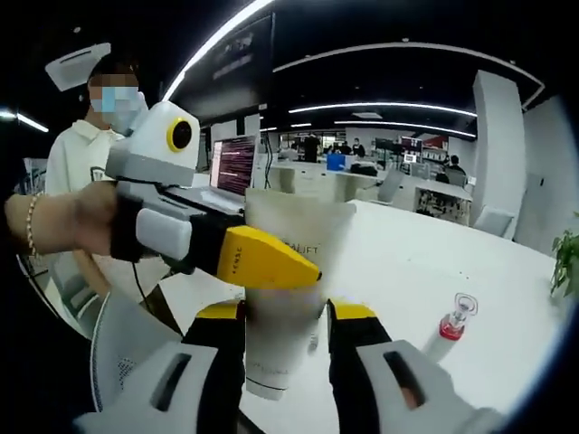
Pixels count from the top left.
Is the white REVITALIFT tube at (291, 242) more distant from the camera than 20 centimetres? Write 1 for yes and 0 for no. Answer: 0
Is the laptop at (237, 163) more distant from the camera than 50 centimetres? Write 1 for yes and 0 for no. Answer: 1
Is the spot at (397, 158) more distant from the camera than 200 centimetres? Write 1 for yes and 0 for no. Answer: 1
